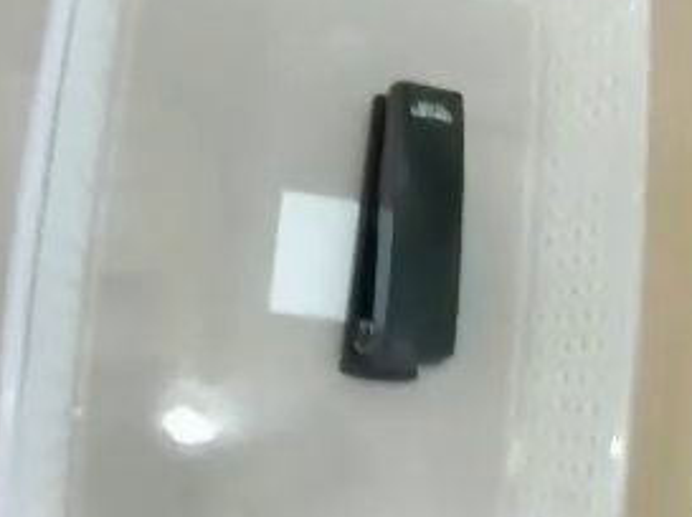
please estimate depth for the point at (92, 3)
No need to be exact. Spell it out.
Thirty-one centimetres

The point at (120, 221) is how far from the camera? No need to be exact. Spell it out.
Thirty-six centimetres

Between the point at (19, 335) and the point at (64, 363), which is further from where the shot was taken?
The point at (64, 363)

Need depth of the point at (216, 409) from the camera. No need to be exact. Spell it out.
Thirty-six centimetres

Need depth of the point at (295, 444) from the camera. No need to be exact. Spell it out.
Thirty-six centimetres

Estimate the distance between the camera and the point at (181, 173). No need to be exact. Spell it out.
Thirty-seven centimetres

